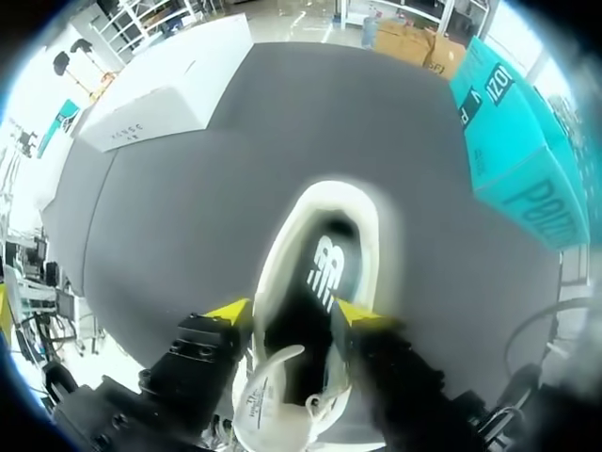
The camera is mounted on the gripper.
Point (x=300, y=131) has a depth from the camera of 24.1 cm.
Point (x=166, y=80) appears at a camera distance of 17.0 cm.
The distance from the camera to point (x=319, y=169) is 22.6 cm.
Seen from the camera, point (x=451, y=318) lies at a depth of 17.1 cm.
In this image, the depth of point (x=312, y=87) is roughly 25.8 cm.
